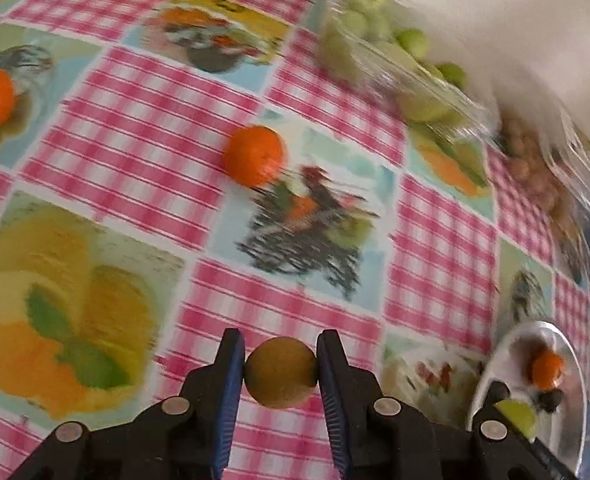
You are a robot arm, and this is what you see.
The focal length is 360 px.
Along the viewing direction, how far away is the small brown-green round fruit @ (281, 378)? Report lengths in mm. The camera is 108 millimetres from the small brown-green round fruit @ (281, 378).
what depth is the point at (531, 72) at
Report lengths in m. It's about 0.344 metres away.
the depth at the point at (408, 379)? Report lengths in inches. It's about 8.6 inches away.
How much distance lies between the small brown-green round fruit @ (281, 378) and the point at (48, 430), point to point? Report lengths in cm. Close to 13.0 centimetres.
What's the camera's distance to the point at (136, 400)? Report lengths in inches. The point at (136, 400) sits about 6.0 inches away.
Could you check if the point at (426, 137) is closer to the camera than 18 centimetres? no
